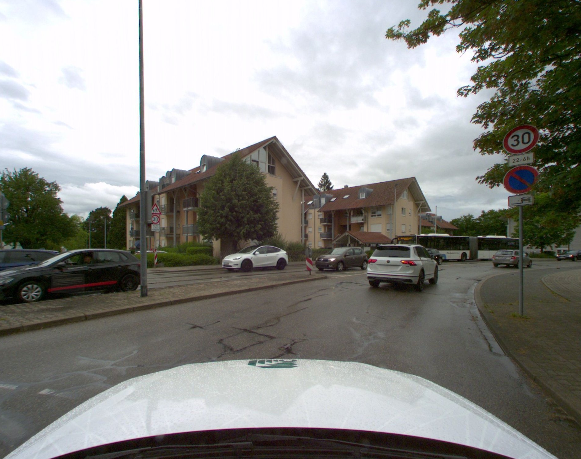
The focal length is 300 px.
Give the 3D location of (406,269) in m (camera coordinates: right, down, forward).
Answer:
(3.78, 1.31, 10.13)

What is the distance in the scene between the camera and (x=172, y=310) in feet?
21.6

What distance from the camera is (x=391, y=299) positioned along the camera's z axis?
8930 millimetres

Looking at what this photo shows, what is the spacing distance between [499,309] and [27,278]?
12.0m

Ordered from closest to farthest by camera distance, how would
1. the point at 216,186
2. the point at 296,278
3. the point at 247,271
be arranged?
the point at 296,278
the point at 247,271
the point at 216,186

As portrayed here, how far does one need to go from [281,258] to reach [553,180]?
599 inches

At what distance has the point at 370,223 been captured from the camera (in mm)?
51523

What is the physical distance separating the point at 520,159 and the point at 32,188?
42792 mm

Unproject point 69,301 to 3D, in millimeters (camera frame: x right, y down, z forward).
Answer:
(-5375, 1723, 6761)

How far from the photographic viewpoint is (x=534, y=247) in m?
50.5

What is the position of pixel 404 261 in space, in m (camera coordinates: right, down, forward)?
(3.71, 1.06, 10.17)

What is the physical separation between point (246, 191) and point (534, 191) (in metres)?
19.7

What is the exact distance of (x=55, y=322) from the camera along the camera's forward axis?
5272 mm

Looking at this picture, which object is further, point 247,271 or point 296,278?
point 247,271

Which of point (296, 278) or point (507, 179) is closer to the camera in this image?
point (507, 179)

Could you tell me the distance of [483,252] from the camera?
117 feet

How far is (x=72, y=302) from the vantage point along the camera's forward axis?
21.9 feet

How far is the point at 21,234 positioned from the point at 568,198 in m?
41.3

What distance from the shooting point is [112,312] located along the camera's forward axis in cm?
611

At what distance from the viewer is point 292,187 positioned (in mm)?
36131

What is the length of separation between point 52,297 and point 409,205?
5333 cm

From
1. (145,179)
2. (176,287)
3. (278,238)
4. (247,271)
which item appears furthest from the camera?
(278,238)

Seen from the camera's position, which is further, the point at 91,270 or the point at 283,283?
the point at 283,283
